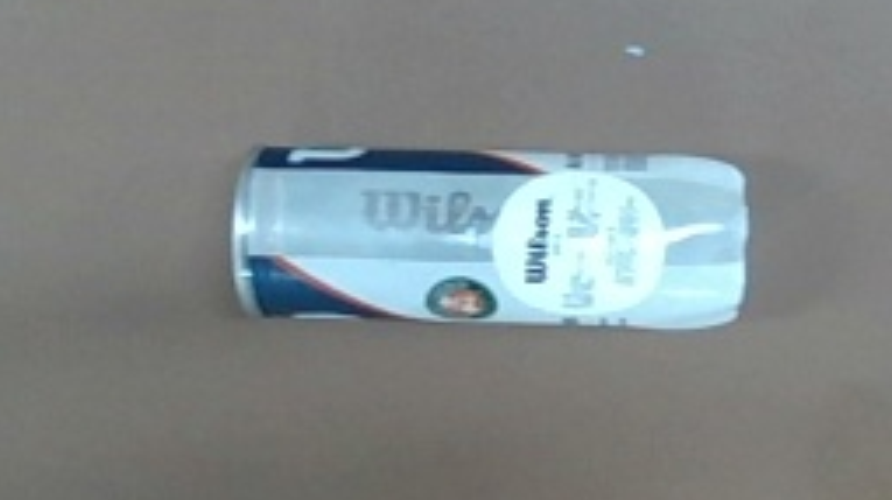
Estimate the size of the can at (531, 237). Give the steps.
Physical size ≈ 21.1 cm
Opposite edges: (232, 232), (746, 242)
Size in the image = √((746 - 232)² + (242 - 232)²) = 514 px
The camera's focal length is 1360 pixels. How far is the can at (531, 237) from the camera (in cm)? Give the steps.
Distance = focal length · physical size / size in the image = 1360 · 21.1 / 514 = 55.8 cm
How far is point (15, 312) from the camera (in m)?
0.637
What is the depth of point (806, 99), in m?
0.616
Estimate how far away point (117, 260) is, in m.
0.632
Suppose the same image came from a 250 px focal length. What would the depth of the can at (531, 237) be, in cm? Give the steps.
Distance = focal length · physical size / size in the image = 250 · 21.1 / 514 = 10.3 cm
